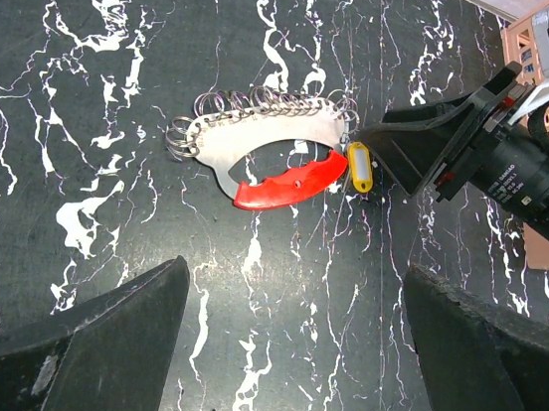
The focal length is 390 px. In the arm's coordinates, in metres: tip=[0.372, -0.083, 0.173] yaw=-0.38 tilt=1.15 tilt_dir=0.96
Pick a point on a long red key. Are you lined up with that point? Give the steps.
Long red key: pixel (291, 185)
Going straight down, the gripper lands at: (199, 288)
Error right in the image ≈ 0.071 m
Error up in the image ≈ 0.089 m
Image right, in the arm's axes = (cos(yaw), sin(yaw)) = (cos(-0.38), sin(-0.38)) = (0.929, -0.371)
Image up, in the arm's axes = (-sin(yaw), cos(yaw)) = (0.371, 0.929)
Move = error right * image right + error up * image up = 0.071 * (0.929, -0.371) + 0.089 * (0.371, 0.929) = (0.099, 0.056) m
Target = tip + move = (0.372, -0.083) + (0.099, 0.056) = (0.471, -0.027) m
Distance to move = sqrt(0.099^2 + 0.056^2) = 0.114 m
Lined up (within 0.02 m)? 0.114 >= 0.02, so no
